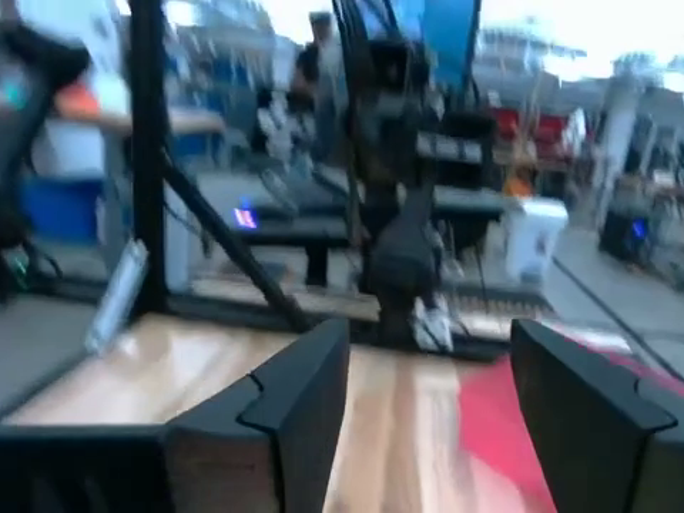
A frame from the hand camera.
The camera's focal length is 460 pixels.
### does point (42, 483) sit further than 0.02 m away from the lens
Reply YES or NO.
YES

